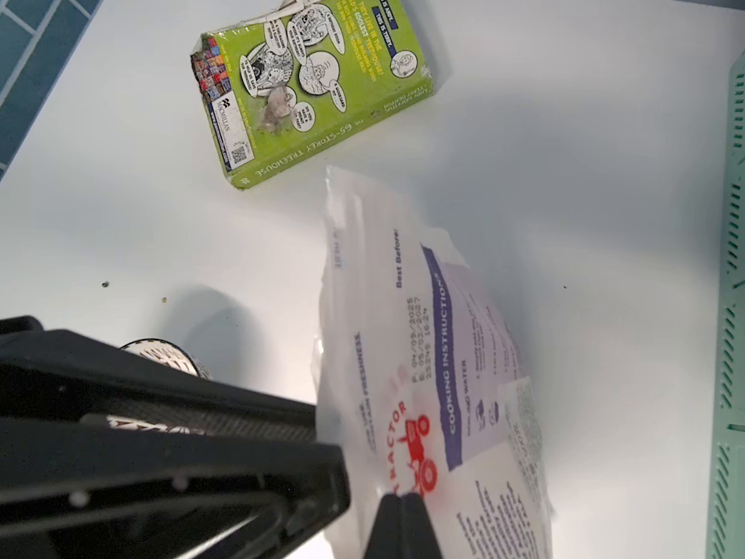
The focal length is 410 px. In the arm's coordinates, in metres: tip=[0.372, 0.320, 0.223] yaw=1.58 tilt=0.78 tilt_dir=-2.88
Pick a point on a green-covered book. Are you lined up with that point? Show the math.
Green-covered book: pixel (314, 82)
Spot straight below the gripper: (462, 443)
Error right in the image ≈ -0.111 m
Error up in the image ≈ 0.266 m
Image right, in the arm's axes = (cos(yaw), sin(yaw)) = (cos(1.58), sin(1.58)) = (-0.009, 1.000)
Image up, in the arm's axes = (-sin(yaw), cos(yaw)) = (-1.000, -0.009)
Move = error right × image right + error up × image up = -0.111 × (-0.009, 1.000) + 0.266 × (-1.000, -0.009) = (-0.265, -0.113) m
Goal = tip + move = (0.372, 0.320) + (-0.265, -0.113) = (0.107, 0.207) m
Length of the move = √((-0.265)² + (-0.113)²) = 0.288 m
Lined up (within 0.02 m)? 0.288 ≥ 0.02, so no
